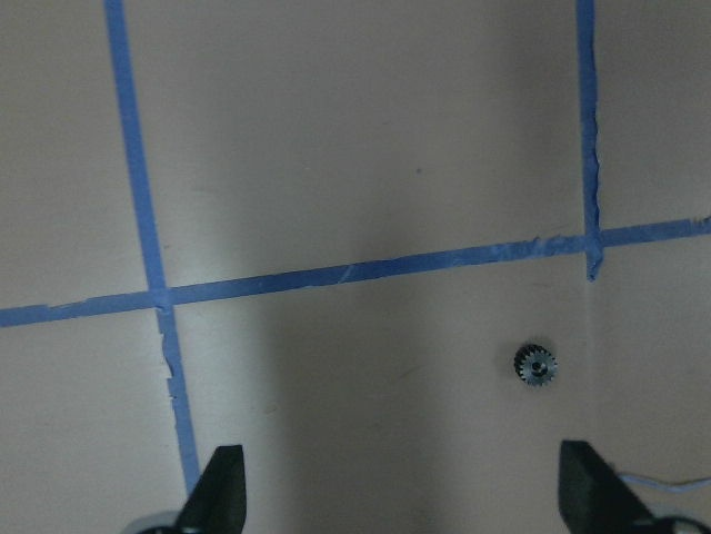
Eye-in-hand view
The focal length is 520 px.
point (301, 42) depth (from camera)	27.1 centimeters
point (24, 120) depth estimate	27.5 centimeters
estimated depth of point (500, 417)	30.1 centimeters
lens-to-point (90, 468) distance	30.3 centimeters
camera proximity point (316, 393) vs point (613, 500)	point (613, 500)
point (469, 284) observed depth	29.0 centimeters
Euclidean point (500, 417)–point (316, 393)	10.9 centimeters
